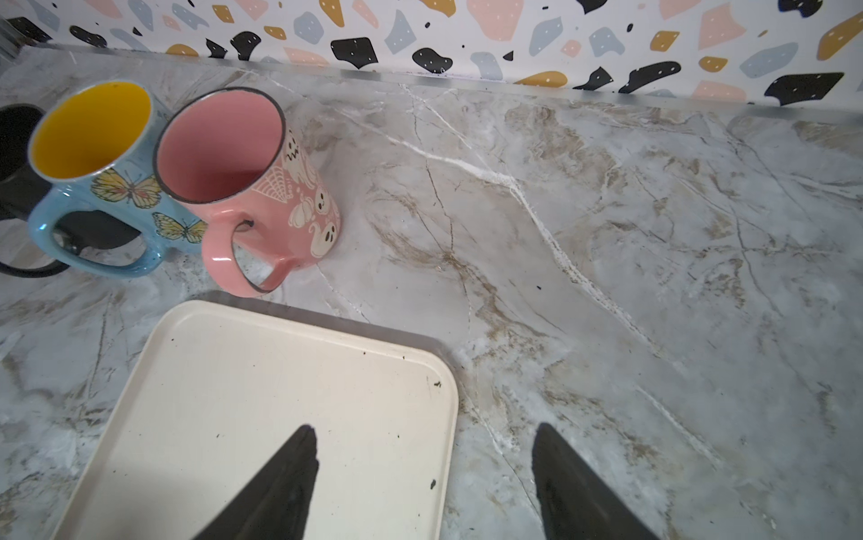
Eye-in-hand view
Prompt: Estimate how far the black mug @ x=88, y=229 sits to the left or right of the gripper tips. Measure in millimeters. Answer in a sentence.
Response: The off-center distance of the black mug @ x=88, y=229 from the gripper centerline is 308 mm to the left.

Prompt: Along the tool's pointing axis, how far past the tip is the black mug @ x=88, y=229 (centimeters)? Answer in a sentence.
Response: The gripper's remaining advance to be level with the black mug @ x=88, y=229 is 20.7 cm.

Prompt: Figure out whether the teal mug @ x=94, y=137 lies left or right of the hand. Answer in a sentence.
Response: Relative to my fingers, the teal mug @ x=94, y=137 is on my left.

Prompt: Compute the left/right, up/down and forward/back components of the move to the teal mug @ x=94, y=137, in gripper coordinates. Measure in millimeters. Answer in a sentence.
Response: The fingertips will meet the teal mug @ x=94, y=137 after a gripper-frame move of 254 mm to the left, 65 mm up and 195 mm forward.

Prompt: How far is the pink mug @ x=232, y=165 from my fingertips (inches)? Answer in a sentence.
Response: The pink mug @ x=232, y=165 lies roughly 9.7 in from the fingertips.

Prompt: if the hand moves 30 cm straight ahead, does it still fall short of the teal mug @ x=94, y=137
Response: No

